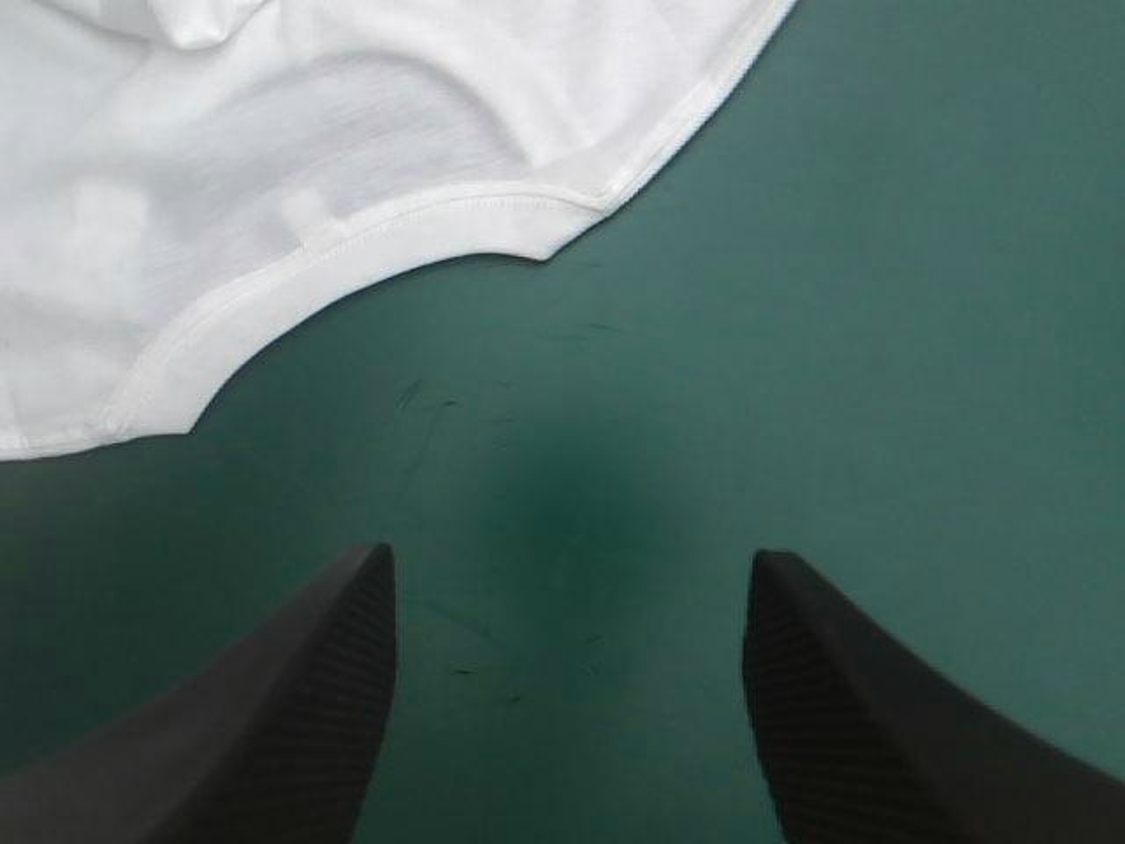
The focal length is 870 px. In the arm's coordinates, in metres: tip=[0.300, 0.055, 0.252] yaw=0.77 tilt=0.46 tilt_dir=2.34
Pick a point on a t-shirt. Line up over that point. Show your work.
T-shirt: pixel (220, 166)
Where the gripper would land: (558, 528)
Gap right in the picture ≈ -0.117 m
Gap up in the picture ≈ 0.119 m
Picture right, in the arm's axes = (cos(yaw), sin(yaw)) = (cos(0.77), sin(0.77)) = (0.718, 0.696)
Picture up, in the arm's axes = (-sin(yaw), cos(yaw)) = (-0.696, 0.718)
Move = gap right · picture right + gap up · picture up = -0.117 · (0.718, 0.696) + 0.119 · (-0.696, 0.718) = (-0.167, 0.004) m
New position = tip + move = (0.300, 0.055) + (-0.167, 0.004) = (0.133, 0.059) m
Length of the move = √((-0.167)² + 0.004²) = 0.167 m
Lined up already (within 0.02 m)? 0.167 ≥ 0.02, so no
